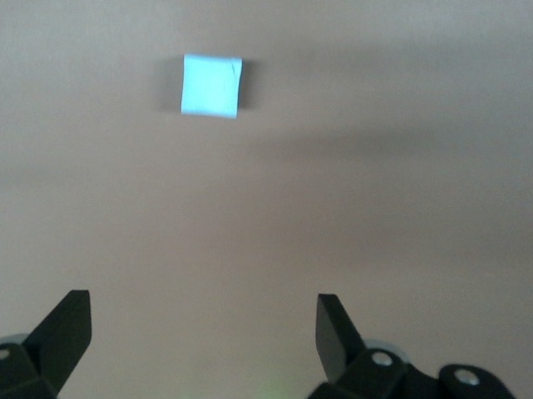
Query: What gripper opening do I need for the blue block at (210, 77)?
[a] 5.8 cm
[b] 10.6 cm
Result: a
